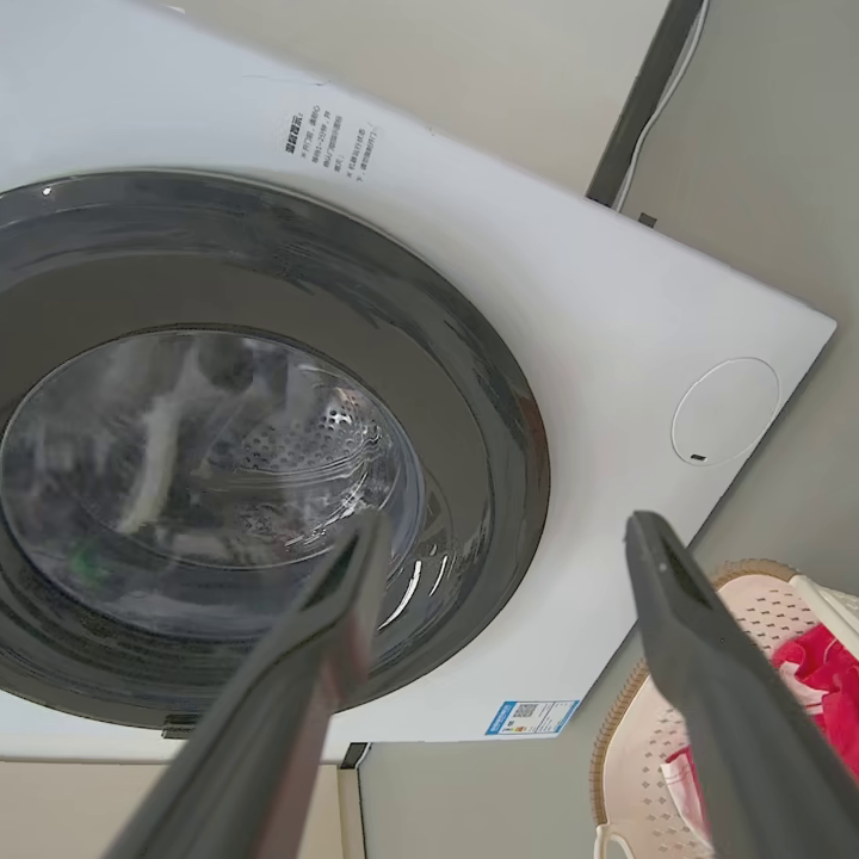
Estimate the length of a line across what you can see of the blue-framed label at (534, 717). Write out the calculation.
Actual span: about 10.3 cm
Endpoints: (492, 719), (570, 716)
Apparent span = sqrt((570 - 492)^2 + (719 - 716)^2) = 78 px
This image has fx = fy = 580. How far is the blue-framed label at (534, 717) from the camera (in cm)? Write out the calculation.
Depth = focal length * actual span / apparent span = 580 * 10.3 / 78 = 76.6 cm
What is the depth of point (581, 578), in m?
0.599
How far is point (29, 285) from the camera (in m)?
0.321
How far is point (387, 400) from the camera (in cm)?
40.8
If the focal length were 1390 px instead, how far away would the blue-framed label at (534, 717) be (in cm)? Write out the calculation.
Depth = focal length * actual span / apparent span = 1390 * 10.3 / 78 = 183.6 cm
